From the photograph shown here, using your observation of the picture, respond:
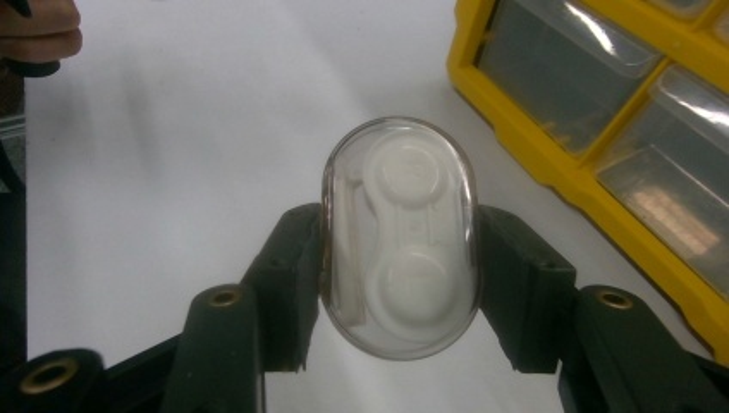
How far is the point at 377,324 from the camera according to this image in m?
0.08

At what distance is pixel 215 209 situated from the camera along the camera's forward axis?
0.770 feet

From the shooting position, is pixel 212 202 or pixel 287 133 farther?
pixel 287 133

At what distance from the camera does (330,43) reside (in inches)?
13.53

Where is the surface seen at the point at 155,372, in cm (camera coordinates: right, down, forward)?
(-3.5, 2.8, 6.2)

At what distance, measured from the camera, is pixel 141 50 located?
1.030ft

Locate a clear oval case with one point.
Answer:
(399, 236)

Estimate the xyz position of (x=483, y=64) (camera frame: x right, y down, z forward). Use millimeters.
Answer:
(95, -112, 294)

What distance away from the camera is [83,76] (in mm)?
290

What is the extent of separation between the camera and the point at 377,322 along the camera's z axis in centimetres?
8.1

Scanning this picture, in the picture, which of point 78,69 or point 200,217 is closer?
point 200,217

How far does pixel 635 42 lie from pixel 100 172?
1.051ft

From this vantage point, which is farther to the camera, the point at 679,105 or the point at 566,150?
the point at 566,150

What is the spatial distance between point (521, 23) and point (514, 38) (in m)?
0.01

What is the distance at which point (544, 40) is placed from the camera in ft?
0.80

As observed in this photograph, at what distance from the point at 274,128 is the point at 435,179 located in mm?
219

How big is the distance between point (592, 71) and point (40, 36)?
32.0 cm

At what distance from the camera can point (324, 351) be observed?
0.631ft
